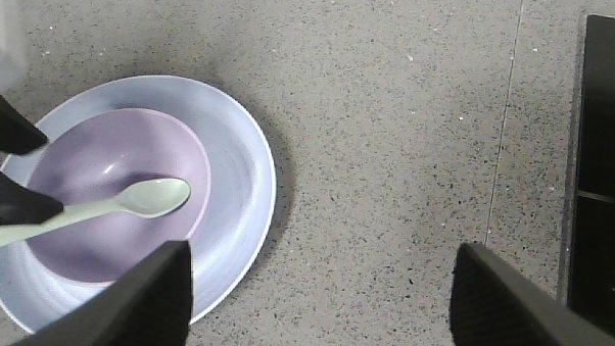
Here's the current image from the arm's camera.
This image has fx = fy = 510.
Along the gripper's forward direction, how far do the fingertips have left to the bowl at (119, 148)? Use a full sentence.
Only counting the approach direction, the bowl at (119, 148) is forward of the fingertip plane by 28 centimeters.

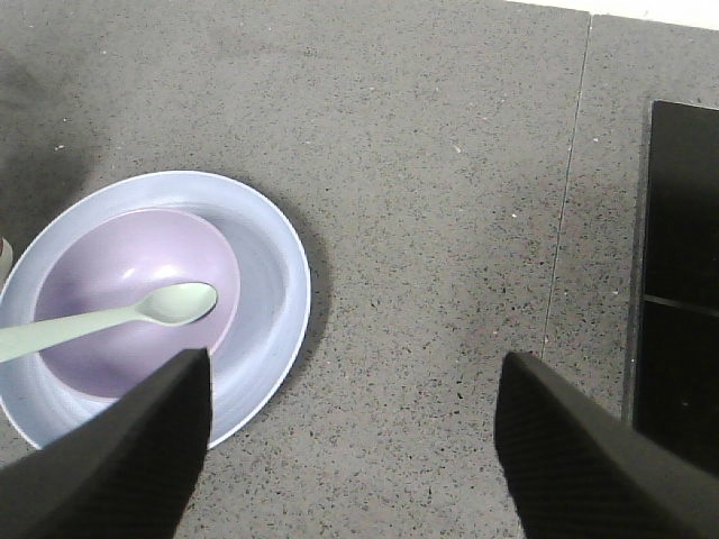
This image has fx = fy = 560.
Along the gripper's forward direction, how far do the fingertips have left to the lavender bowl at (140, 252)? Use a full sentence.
Only counting the approach direction, the lavender bowl at (140, 252) is forward of the fingertip plane by 28 centimeters.

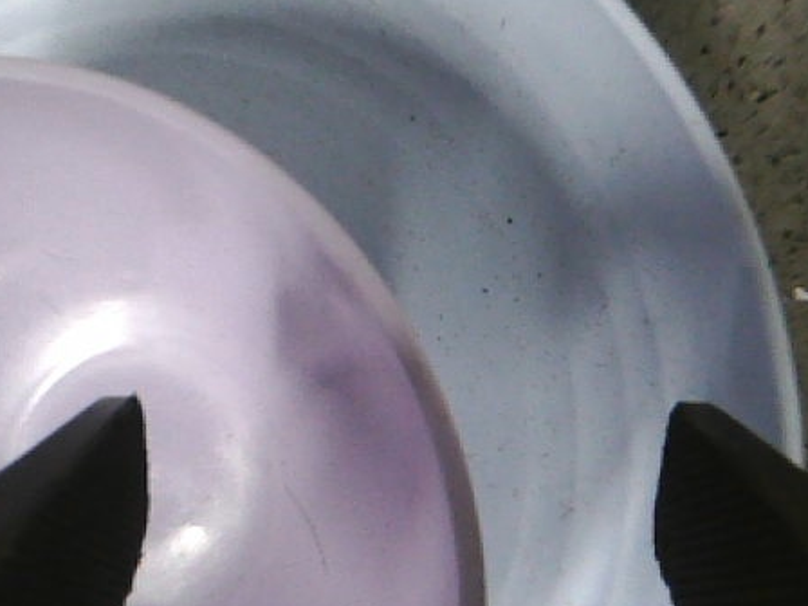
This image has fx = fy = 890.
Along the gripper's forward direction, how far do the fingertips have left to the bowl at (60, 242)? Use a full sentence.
Only counting the approach direction, the bowl at (60, 242) is forward of the fingertip plane by 5 centimeters.

